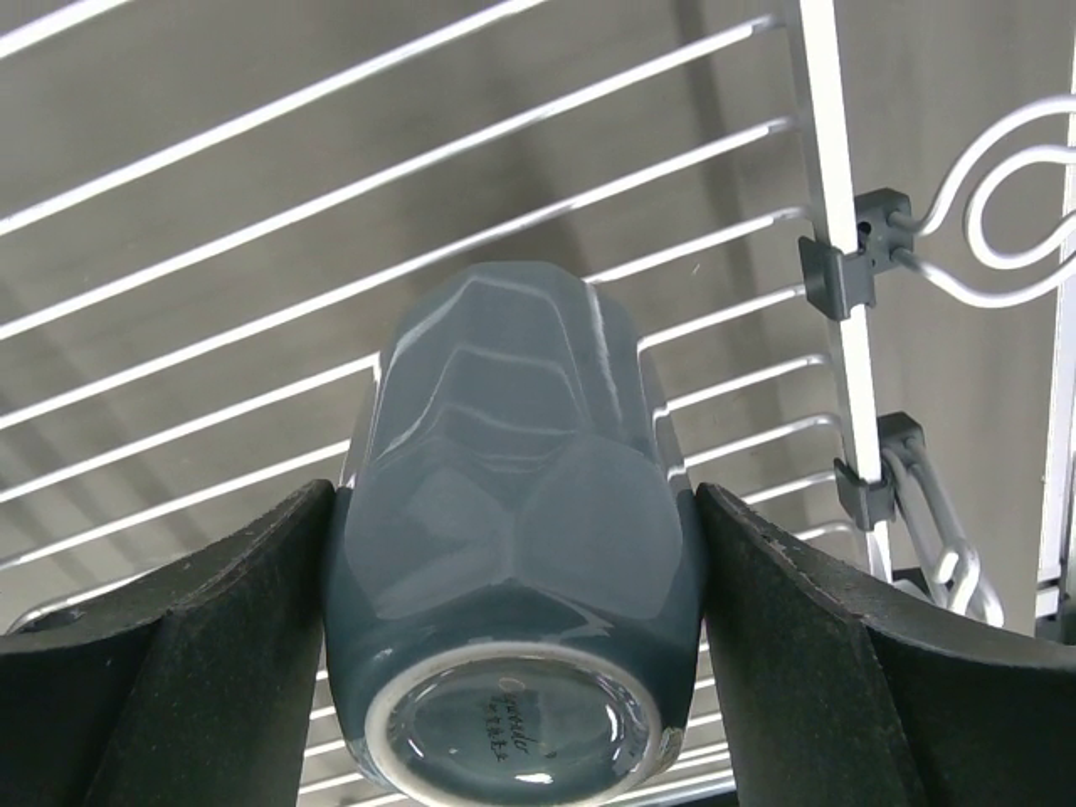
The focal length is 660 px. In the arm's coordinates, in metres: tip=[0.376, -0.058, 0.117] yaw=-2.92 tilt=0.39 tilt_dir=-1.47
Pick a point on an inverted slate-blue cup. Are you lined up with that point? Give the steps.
Inverted slate-blue cup: at (505, 488)
Spot straight below the gripper: (521, 498)
Gap right in the image ~ -0.004 m
Gap up in the image ~ 0.022 m
Image right, in the arm's axes = (cos(yaw), sin(yaw)) = (cos(-2.92), sin(-2.92)) = (-0.976, -0.220)
Image up, in the arm's axes = (-sin(yaw), cos(yaw)) = (0.220, -0.976)
Move = gap right * image right + gap up * image up = -0.004 * (-0.976, -0.220) + 0.022 * (0.220, -0.976) = (0.009, -0.021) m
Target = tip + move = (0.376, -0.058) + (0.009, -0.021) = (0.385, -0.079) m
Length of the move = sqrt(0.009**2 + (-0.021)**2) = 0.023 m
Lined up (within 0.02 m)? 0.023 >= 0.02, so no
